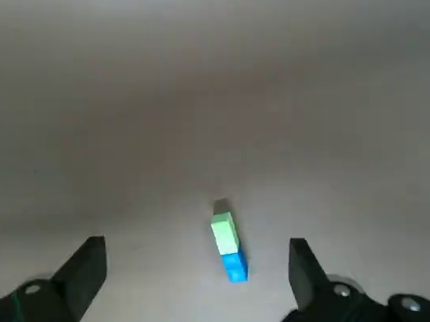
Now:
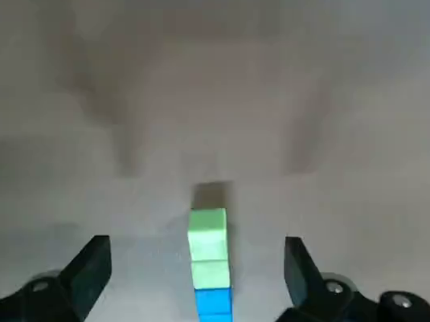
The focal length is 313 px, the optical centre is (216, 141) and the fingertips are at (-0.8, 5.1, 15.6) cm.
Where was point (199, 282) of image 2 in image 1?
[222, 251]
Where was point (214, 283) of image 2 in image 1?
[231, 251]
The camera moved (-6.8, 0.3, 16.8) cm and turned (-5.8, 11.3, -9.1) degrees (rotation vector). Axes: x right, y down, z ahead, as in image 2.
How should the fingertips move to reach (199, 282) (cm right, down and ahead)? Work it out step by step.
Match in image 1: (222, 251)
Lens distortion: small
Without the rotation = (222, 251) rotated by (5.8, -11.3, 9.1) degrees = (146, 213)
Parallax in y = 213 − 282 = -69 px
Pixels from centre = 213 − 141 = 72 px
Depth = (focal length × move down − pixels from centre × move ahead) / parallax = (313 × 0.3 − 72 × 16.8) / (-69) = (93.9 − 1209.6) / (-69) = -1115.7 / (-69) = 16.2 cm
Right of the camera = (x − centre x) × depth / focal length = (199 − 216) × 16.2 / 313 = -0.9 cm
Down from the camera = (y − centre y) × depth / focal length = (282 − 141) × 16.2 / 313 = 7.3 cm
Offset = (right, down, depth) − fingertips = (-0.9, 7.3, 16.2) − (-0.8, 5.1, 15.6) = (-0.1, 2.2, 0.6) cm
Between the fingers? no
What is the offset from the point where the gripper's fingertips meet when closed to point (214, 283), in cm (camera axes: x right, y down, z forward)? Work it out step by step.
Match in image 1: (231, 251)
Lens distortion: small
Without the rotation = (231, 251) rotated by (5.8, -11.3, 9.1) degrees = (155, 214)
Parallax in y = 214 − 283 = -69 px
Pixels from centre = 214 − 141 = 73 px
Depth = (focal length × move down − pixels from centre × move ahead) / parallax = (313 × 0.3 − 73 × 16.8) / (-69) = (93.9 − 1226.4) / (-69) = -1132.5 / (-69) = 16.4 cm
Right of the camera = (x − centre x) × depth / focal length = (214 − 216) × 16.4 / 313 = -0.1 cm
Down from the camera = (y − centre y) × depth / focal length = (283 − 141) × 16.4 / 313 = 7.4 cm
Offset = (right, down, depth) − fingertips = (-0.1, 7.4, 16.4) − (-0.8, 5.1, 15.6) = (0.7, 2.3, 0.8) cm
Between the fingers? no
